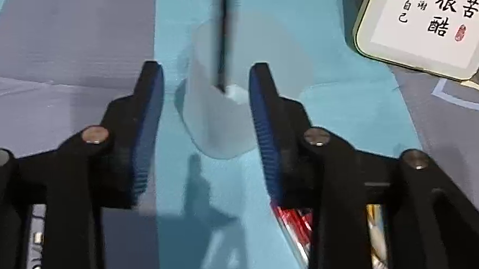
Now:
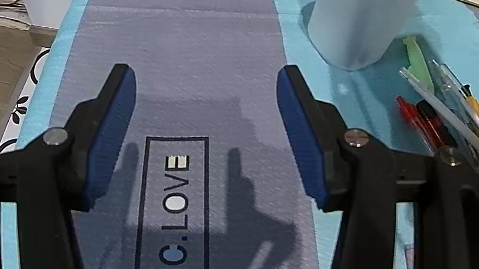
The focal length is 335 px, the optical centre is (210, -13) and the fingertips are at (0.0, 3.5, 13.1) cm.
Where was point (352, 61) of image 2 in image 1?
[222, 152]
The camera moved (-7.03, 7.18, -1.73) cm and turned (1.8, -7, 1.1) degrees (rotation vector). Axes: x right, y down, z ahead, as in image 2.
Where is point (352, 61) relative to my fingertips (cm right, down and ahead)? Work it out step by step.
Same point in image 1: (222, 152)
Lens distortion: too large to triangulate
Estimated depth ≈ 23.7 cm
Right of the camera ≈ 10.9 cm
Down from the camera ≈ 5.6 cm
From the fingertips = (right, down, depth) − fingertips = (10.9, 5.6, 23.7) − (0.0, 3.5, 13.1) = (10.9, 2.1, 10.6) cm
Would the fingertips close on that exact spot? no
